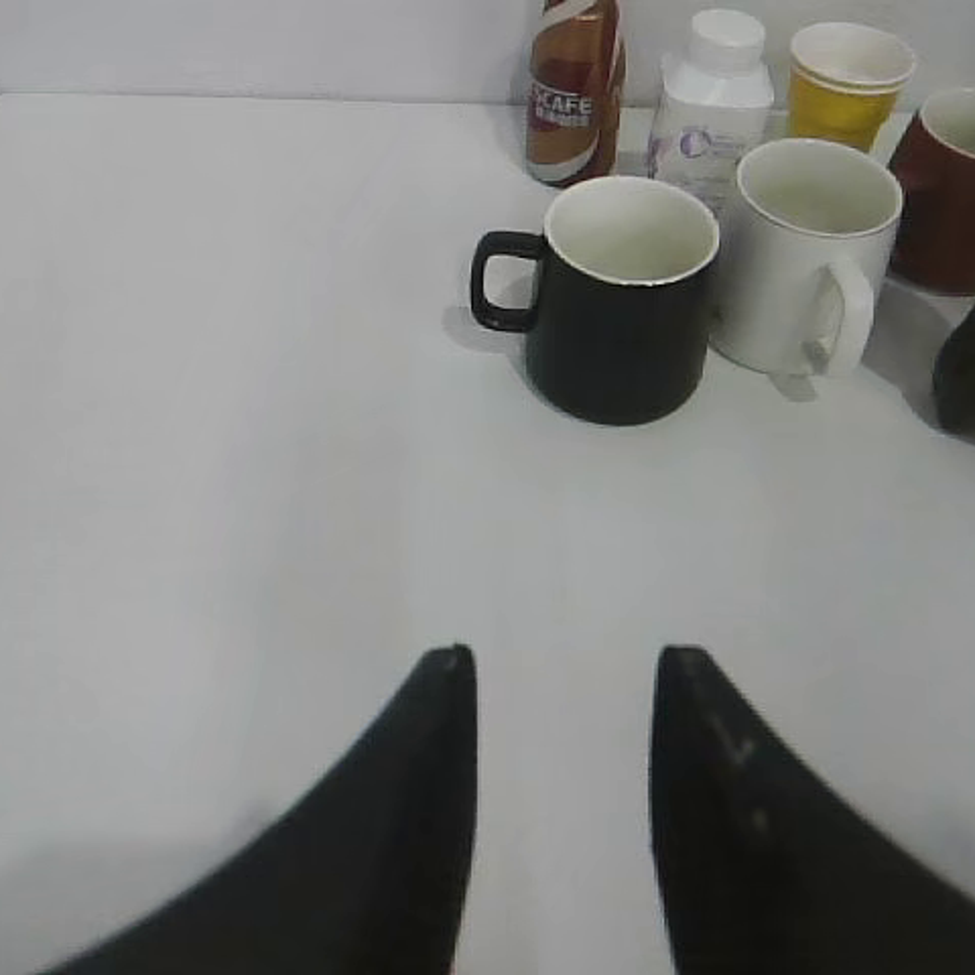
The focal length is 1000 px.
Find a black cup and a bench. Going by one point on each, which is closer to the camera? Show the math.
Black cup: pixel (614, 295), depth ≈ 41.9 cm
Bench: pixel (193, 407), depth ≈ 47.4 cm
Compare the depths: 41.9 < 47.4
Closer to the camera: black cup
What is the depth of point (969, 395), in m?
0.478
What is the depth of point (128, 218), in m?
0.568
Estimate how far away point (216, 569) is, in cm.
41.3
